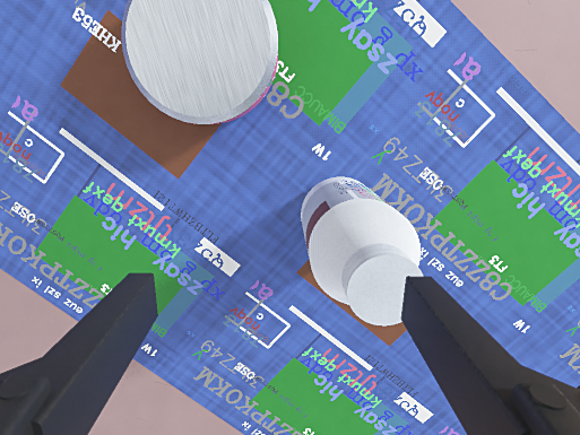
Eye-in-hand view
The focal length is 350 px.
- How far is the can located at (200, 38) from me, looking through this camera? A rough figure will do. Use a full sentence.
- From where the picture was taken, the can located at (200, 38) is about 183 millimetres away.
- Is the bottle located at (360, 249) or is the point at (297, 98) the farther one from the camera? Use a full sentence.
- Comparing the point at (297, 98) and the bottle located at (360, 249), the more distant object is the point at (297, 98).
- Can you tell how far the point at (157, 6) is from the camera? A rough figure will do. Use a full sentence.
- Judging by eye, the point at (157, 6) is 178 millimetres from the camera.
